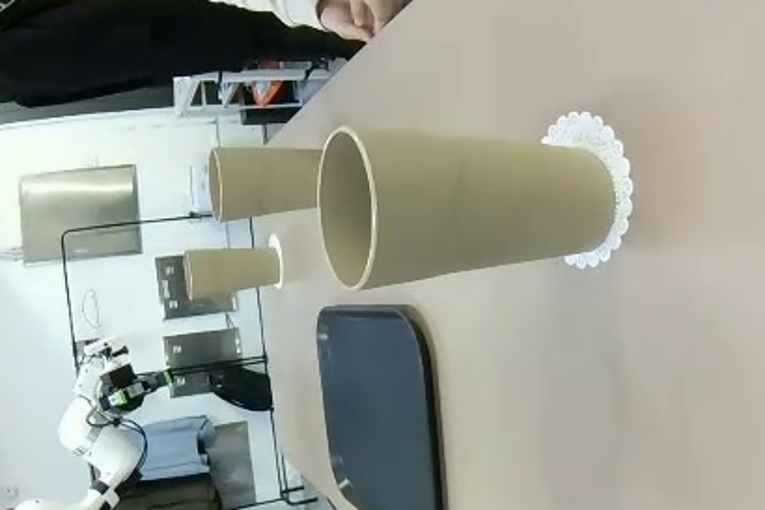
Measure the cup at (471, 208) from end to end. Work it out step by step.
Actual size ≈ 17.2 cm
Endpoints: (319, 208), (612, 208)
Size in pixels = 612 − 319 = 293 px
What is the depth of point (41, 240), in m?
4.140
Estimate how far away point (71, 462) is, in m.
4.267
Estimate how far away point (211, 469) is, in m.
4.555
